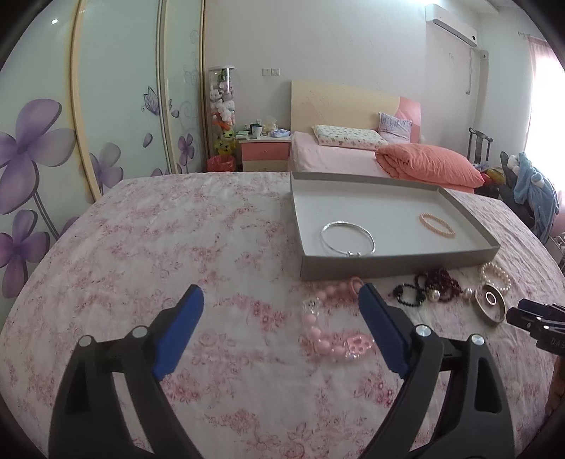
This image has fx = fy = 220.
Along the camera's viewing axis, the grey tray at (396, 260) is 0.20 metres out.
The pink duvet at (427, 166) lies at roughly 1.01 metres from the camera.
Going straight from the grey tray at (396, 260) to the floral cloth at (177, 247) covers 0.25 metres.
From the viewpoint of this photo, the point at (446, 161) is 1.01 metres away.
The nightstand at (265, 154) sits 1.87 metres from the camera.
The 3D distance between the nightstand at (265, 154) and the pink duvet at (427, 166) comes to 1.35 metres.
